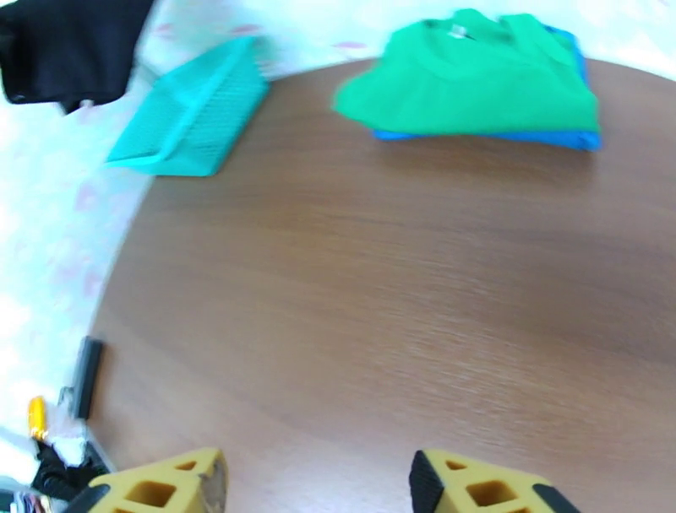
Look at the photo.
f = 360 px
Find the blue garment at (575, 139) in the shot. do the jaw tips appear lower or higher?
lower
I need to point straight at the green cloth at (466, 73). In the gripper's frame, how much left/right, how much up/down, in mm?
right 120mm / up 132mm
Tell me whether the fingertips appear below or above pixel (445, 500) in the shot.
above
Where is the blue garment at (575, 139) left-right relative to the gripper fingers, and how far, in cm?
right 21.0cm
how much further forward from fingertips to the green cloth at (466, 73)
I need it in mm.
253mm
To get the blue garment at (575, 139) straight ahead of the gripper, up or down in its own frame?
up
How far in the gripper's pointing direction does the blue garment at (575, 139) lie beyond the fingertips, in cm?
19.9cm
